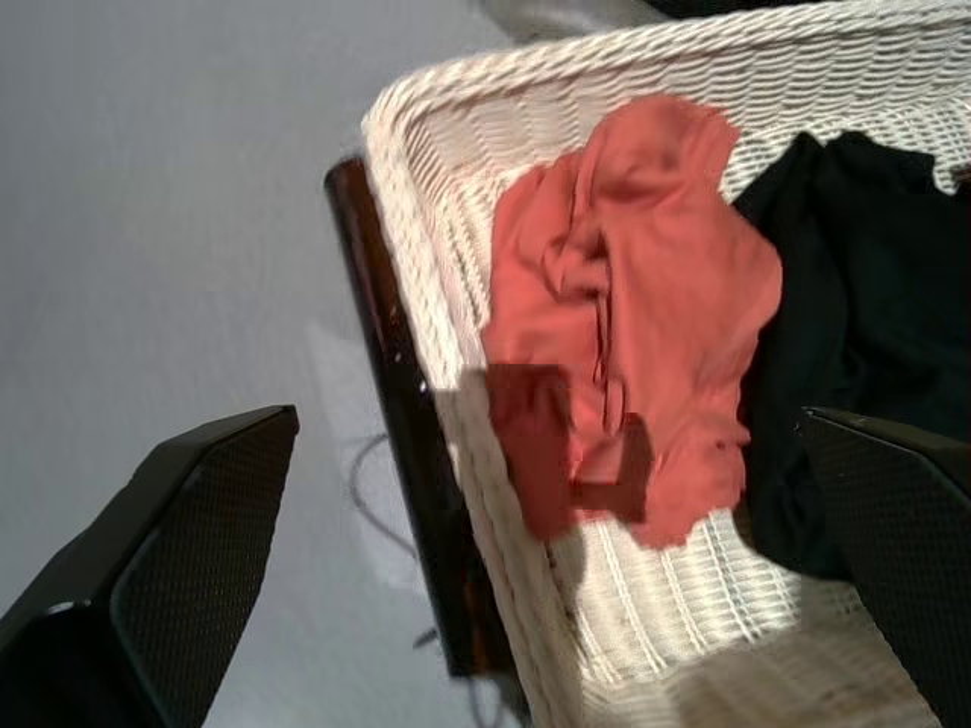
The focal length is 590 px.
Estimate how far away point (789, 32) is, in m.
0.290
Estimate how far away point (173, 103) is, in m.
0.744
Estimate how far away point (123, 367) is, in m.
0.676
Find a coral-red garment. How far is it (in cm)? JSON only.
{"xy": [630, 302], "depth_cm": 23.5}
